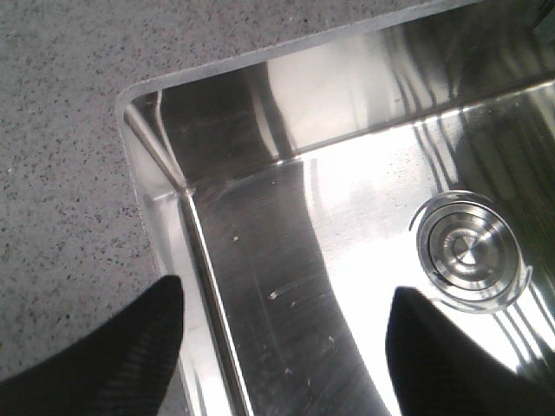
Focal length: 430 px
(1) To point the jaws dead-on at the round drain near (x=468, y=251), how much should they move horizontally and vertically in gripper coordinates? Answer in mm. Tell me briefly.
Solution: Shift 222 mm to the right and 161 mm down.
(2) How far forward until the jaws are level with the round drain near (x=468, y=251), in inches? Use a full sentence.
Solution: The round drain near (x=468, y=251) lies ahead of the gripper tips, along the gripper axis, by 11.7 in.
